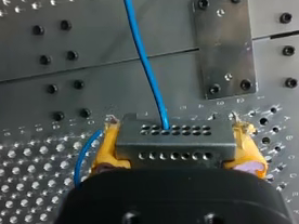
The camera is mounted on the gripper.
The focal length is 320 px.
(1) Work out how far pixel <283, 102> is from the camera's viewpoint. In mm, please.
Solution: 311 mm
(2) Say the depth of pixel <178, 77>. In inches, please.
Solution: 12.9 in
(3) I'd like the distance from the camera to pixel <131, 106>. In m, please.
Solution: 0.345 m
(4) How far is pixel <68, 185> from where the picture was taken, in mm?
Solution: 378 mm
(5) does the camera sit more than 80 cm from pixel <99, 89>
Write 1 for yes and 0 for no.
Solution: 0
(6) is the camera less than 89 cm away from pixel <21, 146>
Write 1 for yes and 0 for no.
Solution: 1
